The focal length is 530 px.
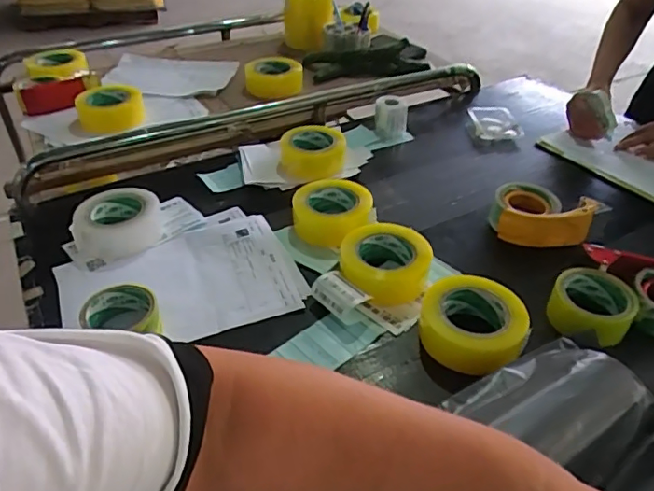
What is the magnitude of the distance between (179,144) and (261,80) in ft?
1.109

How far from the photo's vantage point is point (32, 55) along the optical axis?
1.120 meters

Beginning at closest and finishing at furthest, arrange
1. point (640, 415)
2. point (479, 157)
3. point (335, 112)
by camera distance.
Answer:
1. point (640, 415)
2. point (479, 157)
3. point (335, 112)

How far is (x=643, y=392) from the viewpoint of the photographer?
0.547 meters

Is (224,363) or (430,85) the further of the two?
(430,85)

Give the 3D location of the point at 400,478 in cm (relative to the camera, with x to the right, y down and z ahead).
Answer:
(4.3, 13.7, 31.2)

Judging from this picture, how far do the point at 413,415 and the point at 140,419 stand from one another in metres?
0.158

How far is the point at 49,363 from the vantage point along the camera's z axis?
239 mm

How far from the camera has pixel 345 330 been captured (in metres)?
0.721

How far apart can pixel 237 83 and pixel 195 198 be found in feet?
1.467

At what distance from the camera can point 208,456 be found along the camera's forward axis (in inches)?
12.09

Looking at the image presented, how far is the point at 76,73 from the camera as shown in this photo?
1.101m

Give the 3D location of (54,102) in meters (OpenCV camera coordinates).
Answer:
(-0.547, -0.288, 1.067)

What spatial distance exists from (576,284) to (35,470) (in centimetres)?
72.9

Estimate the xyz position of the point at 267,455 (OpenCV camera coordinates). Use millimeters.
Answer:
(-34, 119, 302)

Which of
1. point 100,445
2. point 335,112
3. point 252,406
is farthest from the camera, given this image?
point 335,112

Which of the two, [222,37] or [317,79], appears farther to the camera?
[222,37]

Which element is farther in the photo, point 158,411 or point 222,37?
point 222,37

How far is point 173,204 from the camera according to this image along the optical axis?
952mm

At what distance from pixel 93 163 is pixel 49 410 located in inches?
33.48

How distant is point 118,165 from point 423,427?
33.98 inches

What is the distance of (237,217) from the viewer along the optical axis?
3.007 feet

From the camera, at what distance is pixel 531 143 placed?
45.73 inches
